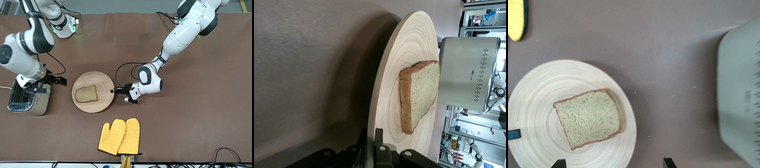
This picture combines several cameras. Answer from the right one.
Left or right: which way must the jaws travel to line up with the toaster seen at (741, 109)? Answer: Right.
Left or right: which way must the jaws travel to line up with the bread seen at (589, 117)? Answer: Left.
Left or right: which way must the jaws travel to line up with the plate seen at (536, 101)? Answer: Left.
